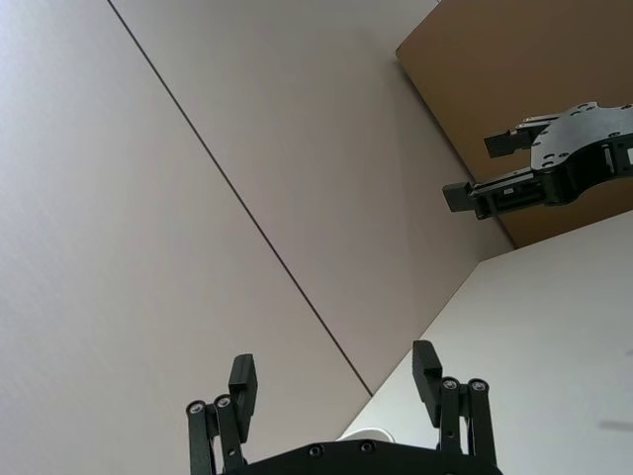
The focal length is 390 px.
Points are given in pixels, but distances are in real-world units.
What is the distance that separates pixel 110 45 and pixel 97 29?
27 mm

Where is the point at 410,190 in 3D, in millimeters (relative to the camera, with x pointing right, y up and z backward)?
(188, 84, -790)

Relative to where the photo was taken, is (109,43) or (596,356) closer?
(596,356)

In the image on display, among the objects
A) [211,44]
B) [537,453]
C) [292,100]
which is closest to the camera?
[537,453]

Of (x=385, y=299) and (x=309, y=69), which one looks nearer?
(x=385, y=299)

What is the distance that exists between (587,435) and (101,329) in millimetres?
481

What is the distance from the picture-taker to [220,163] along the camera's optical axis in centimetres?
58.3

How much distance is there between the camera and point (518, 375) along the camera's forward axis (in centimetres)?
44.0

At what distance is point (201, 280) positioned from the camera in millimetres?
509

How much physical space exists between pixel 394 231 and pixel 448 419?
59.4cm

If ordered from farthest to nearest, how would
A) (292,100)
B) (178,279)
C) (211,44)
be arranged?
(292,100), (211,44), (178,279)

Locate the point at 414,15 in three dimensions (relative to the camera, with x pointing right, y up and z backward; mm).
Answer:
(251, 562, -1004)

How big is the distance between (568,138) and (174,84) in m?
0.535

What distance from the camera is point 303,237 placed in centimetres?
61.9

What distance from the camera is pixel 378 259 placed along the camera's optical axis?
688 millimetres

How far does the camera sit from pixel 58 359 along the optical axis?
1.306ft

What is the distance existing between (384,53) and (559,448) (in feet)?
2.656

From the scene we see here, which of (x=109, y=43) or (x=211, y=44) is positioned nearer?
(x=109, y=43)

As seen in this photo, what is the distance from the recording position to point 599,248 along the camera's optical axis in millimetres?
644

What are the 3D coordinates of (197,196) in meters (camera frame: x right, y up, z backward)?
(-0.169, 0.050, -0.546)

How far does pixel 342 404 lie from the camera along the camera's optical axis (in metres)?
0.558

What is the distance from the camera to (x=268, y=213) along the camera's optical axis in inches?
23.62

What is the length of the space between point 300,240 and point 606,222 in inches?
23.17
